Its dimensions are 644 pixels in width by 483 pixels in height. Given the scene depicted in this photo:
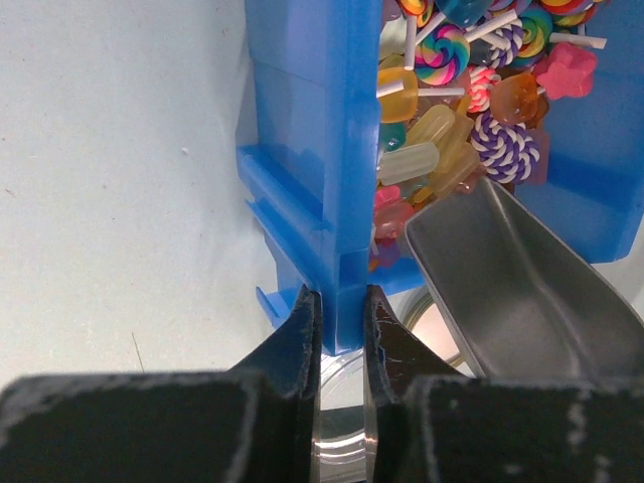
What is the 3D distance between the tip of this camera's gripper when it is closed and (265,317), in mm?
124

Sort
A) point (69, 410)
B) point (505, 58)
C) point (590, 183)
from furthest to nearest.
point (590, 183), point (505, 58), point (69, 410)

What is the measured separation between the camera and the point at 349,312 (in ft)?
0.424

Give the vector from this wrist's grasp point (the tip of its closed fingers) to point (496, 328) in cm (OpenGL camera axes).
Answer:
(6.9, -2.1, -3.9)

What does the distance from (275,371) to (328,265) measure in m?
0.049

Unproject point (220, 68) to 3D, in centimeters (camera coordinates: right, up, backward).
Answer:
(-4.4, 7.5, -19.2)

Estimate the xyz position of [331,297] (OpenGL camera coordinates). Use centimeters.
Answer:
(0.3, -1.6, -12.7)

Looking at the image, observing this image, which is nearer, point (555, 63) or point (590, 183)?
point (555, 63)

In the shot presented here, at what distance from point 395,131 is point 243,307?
137 millimetres

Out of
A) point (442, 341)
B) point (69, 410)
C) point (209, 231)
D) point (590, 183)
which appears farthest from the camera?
point (442, 341)

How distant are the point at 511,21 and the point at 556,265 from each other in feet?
0.342

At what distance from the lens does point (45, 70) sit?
16.8 centimetres

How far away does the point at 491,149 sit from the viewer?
7.40 inches

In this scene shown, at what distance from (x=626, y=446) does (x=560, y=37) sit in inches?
7.12

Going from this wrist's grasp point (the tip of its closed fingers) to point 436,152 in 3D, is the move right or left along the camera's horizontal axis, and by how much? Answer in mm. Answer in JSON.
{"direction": "right", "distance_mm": 39}

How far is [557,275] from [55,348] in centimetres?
23.9

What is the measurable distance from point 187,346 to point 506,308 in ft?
0.561

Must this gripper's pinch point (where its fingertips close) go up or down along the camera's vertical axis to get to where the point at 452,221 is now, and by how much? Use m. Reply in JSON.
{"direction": "up", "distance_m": 0.027}

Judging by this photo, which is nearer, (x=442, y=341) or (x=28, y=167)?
(x=28, y=167)

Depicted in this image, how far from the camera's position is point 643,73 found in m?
0.157

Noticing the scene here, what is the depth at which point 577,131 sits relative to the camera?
0.186m

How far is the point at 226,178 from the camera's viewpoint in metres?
0.215

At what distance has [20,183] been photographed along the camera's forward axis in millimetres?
181

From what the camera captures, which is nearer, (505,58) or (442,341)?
(505,58)

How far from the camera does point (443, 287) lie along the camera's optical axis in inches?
7.48

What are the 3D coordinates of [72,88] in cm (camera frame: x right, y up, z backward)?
(-9.6, 5.9, -17.4)

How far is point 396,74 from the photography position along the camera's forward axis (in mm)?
151
